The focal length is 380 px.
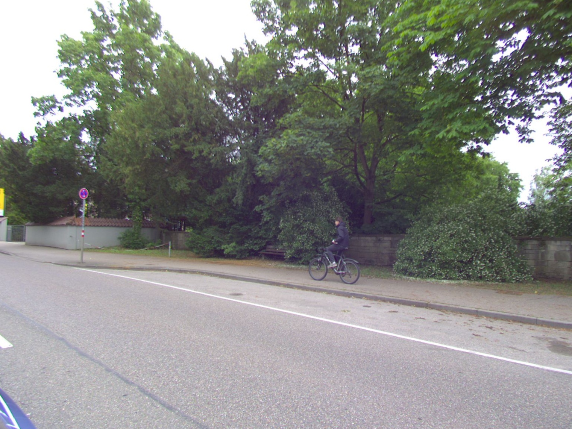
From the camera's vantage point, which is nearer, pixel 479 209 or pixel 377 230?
pixel 479 209

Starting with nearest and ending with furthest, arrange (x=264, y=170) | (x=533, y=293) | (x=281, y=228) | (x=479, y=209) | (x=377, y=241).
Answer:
(x=533, y=293) → (x=479, y=209) → (x=264, y=170) → (x=281, y=228) → (x=377, y=241)

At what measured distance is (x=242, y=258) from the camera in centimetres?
1770

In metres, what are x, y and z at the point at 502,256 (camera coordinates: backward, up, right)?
(-10.73, -1.20, 6.33)

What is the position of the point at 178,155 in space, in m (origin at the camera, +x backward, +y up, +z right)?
(-18.44, 2.78, -5.20)

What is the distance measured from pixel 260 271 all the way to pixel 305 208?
11.4 ft

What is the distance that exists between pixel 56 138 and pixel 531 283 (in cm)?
2379

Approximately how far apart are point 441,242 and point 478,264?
4.41 ft

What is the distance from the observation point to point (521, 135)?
1166 cm

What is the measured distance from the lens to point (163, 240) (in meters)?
27.8

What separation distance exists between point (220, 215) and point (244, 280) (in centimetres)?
873

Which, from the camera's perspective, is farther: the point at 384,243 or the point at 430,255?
the point at 384,243

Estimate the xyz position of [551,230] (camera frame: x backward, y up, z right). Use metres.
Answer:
(-11.61, -0.50, 8.42)

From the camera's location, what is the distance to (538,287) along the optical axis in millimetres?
9717

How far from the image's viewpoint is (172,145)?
16.5 metres

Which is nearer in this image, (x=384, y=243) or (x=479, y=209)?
(x=479, y=209)

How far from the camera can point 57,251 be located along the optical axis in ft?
75.3

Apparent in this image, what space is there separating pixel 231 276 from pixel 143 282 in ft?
8.75

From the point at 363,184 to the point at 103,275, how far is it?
1056 centimetres

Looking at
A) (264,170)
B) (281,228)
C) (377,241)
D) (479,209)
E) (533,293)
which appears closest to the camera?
(533,293)

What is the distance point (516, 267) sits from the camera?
1104 centimetres

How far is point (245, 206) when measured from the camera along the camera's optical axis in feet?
63.2

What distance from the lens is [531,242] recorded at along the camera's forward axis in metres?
11.9
